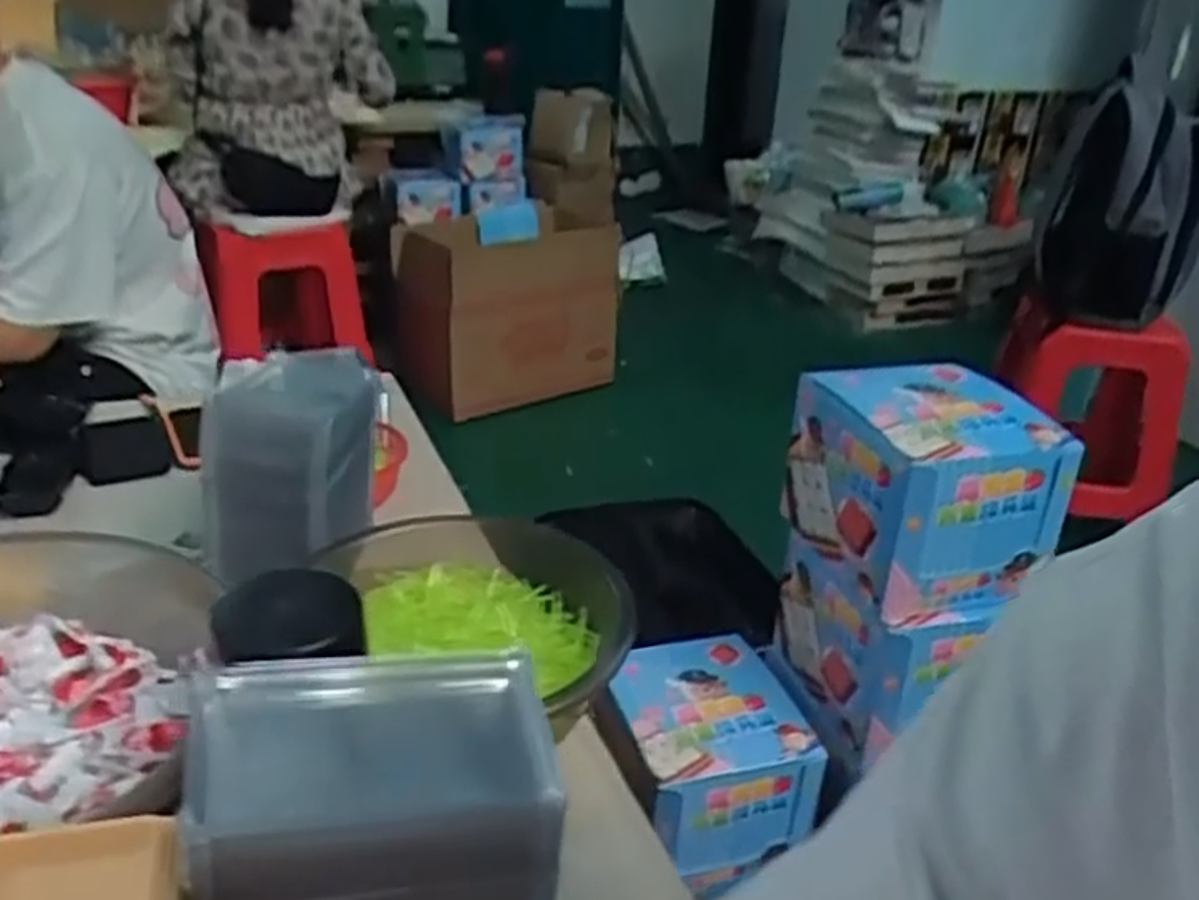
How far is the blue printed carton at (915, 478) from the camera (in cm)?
83.2
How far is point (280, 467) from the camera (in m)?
0.686
